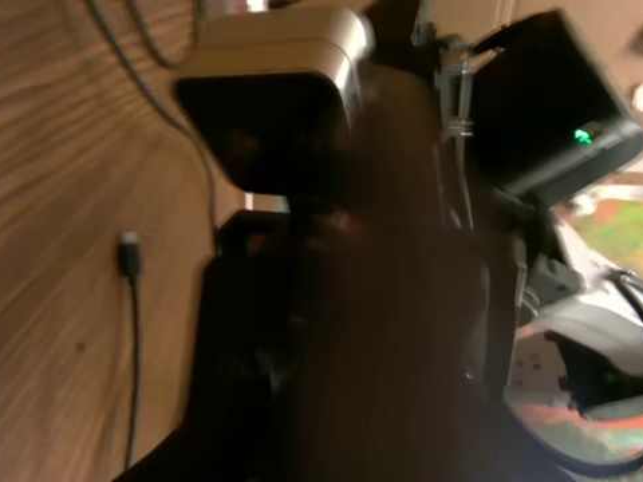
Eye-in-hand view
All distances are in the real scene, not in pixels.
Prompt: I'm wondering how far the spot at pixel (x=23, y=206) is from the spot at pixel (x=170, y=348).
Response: ~189 millimetres

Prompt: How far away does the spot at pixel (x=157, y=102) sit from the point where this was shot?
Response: ~332 millimetres

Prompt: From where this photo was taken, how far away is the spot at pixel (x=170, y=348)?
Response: ~350 millimetres

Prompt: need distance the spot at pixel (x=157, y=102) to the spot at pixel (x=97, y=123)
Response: ~93 millimetres

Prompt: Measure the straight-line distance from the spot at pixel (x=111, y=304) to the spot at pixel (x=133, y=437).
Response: ~91 millimetres

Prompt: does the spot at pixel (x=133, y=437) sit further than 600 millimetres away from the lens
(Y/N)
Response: N

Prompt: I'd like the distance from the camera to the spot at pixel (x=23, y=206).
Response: ~190 millimetres

